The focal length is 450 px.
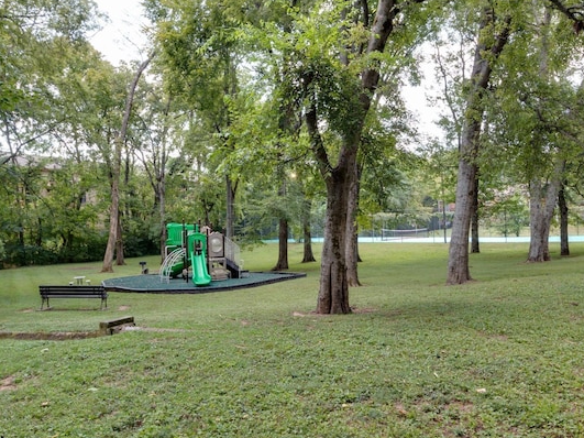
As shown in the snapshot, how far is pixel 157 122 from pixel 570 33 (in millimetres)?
27694

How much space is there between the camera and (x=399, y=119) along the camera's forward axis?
39.9 feet

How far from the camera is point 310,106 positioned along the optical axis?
706 centimetres

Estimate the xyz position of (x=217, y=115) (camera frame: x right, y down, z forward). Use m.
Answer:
(-3.57, -4.98, 21.74)

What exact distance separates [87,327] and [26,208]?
17531mm

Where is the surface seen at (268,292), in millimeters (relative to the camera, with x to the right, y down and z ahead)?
(-748, 2406, 14763)

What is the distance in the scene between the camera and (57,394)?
13.6 ft

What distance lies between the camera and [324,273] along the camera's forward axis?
337 inches

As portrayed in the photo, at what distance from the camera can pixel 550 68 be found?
10.3 meters

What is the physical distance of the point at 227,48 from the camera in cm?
1678

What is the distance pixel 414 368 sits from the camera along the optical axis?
14.1 feet

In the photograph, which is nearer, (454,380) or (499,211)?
(454,380)

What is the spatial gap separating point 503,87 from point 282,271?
14835 mm

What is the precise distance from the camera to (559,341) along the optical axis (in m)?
4.97

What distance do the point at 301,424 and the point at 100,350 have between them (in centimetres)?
326

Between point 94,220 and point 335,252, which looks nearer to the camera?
point 335,252

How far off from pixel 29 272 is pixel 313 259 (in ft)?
58.2

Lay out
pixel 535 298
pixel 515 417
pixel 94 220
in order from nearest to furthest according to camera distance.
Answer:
pixel 515 417 → pixel 535 298 → pixel 94 220

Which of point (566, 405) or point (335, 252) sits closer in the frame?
point (566, 405)

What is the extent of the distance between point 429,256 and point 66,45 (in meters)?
20.6

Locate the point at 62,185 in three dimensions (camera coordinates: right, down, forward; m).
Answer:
(-8.64, -1.26, 17.37)

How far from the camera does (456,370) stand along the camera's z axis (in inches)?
165

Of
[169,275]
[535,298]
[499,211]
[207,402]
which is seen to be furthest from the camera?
[499,211]
